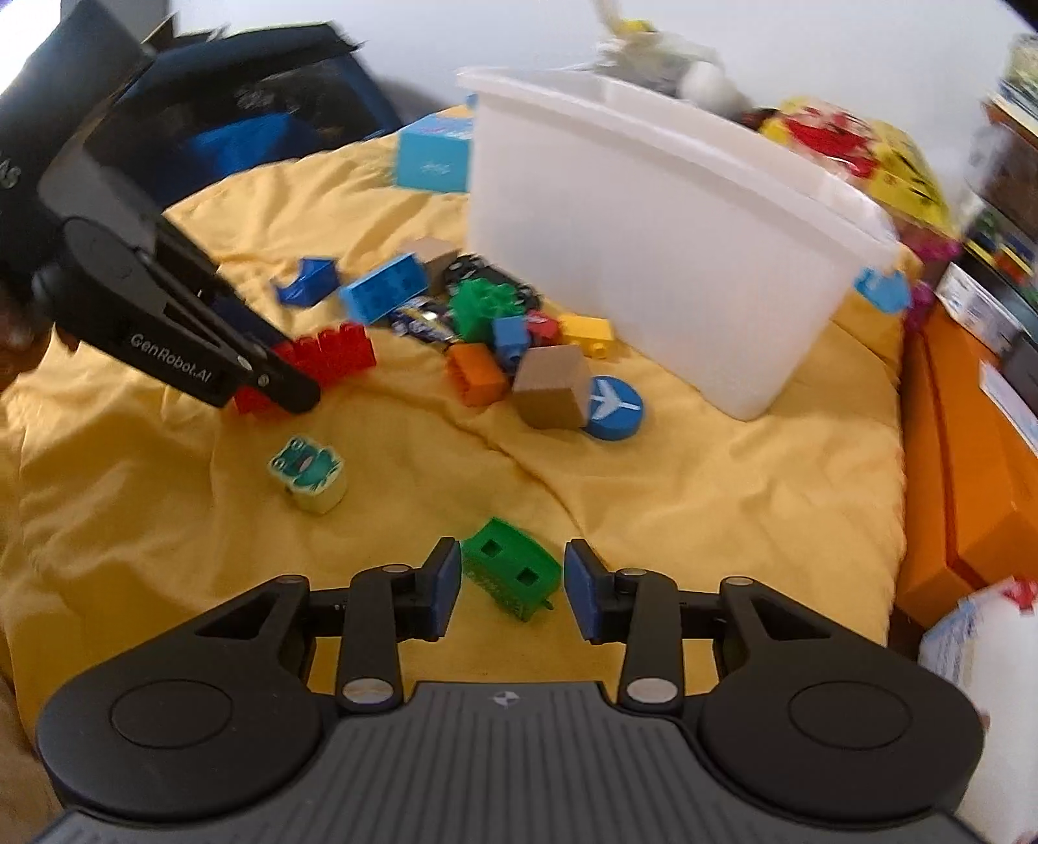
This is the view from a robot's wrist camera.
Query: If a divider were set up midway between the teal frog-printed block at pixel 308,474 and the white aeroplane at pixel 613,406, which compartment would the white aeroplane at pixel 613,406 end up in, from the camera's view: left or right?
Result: Right.
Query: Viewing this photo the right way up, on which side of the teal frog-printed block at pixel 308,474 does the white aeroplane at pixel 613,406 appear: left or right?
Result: Right.
